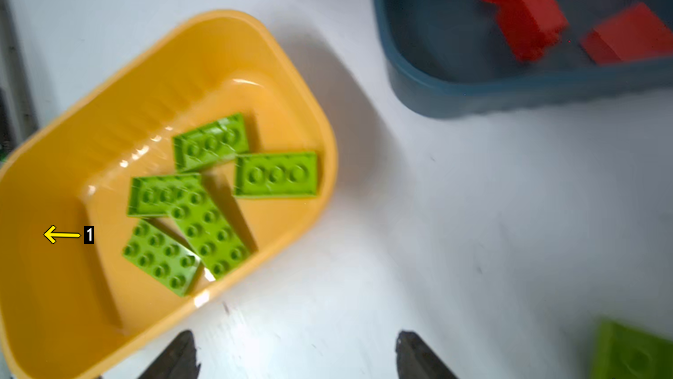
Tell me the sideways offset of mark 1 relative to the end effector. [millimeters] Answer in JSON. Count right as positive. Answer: {"right_mm": -201}
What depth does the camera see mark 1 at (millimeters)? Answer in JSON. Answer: {"result_mm": 247}
